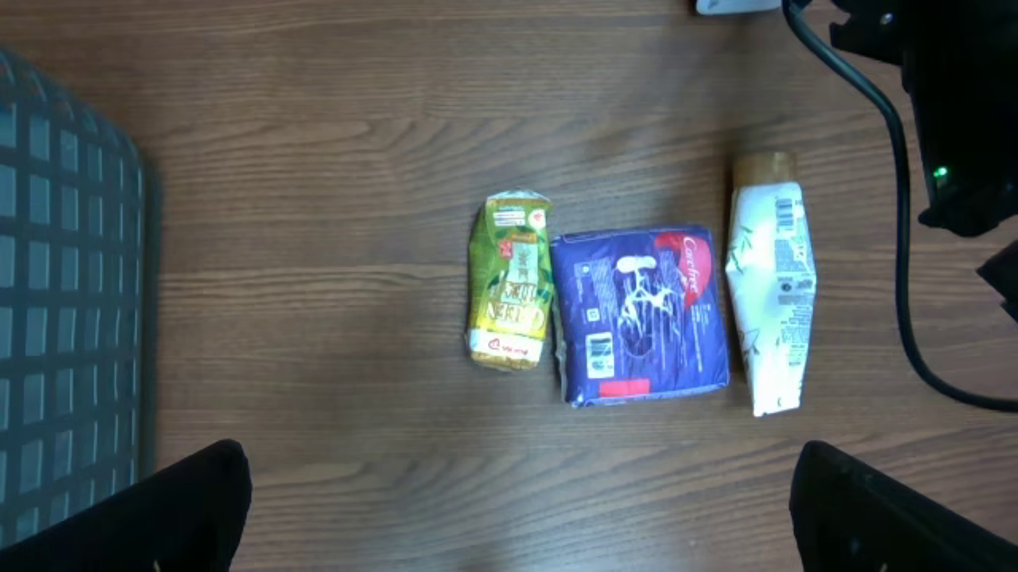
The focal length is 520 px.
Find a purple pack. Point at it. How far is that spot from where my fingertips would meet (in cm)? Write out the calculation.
Where the fingertips would meet: pixel (504, 470), depth ≈ 9.5 cm
Purple pack: pixel (641, 350), depth ≈ 37.7 cm
Forward = object depth - fingertip depth = 37.7 - 9.5 = 28.2 cm
Right of the fingertips ≈ 9.7 cm
Down from the fingertips ≈ 1.2 cm
Straight-line distance = sqrt(forward^2 + right^2 + down^2) = sqrt(28.2^2 + 9.7^2 + 1.2^2) = 29.8 cm
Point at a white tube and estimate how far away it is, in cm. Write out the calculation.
Position in the image: (769, 264)
Edge pixels: (751, 155), (793, 408)
Apparent size = sqrt((793 - 751)^2 + (408 - 155)^2) = 256 px
Physical size ≈ 20.6 cm
Depth = focal length * physical size / apparent size = 520 * 20.6 / 256 = 41.8 cm
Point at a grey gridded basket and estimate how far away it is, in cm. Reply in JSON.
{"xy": [80, 193], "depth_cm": 32.8}
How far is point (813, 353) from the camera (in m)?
0.445
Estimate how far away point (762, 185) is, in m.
0.410
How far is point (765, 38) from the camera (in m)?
0.456
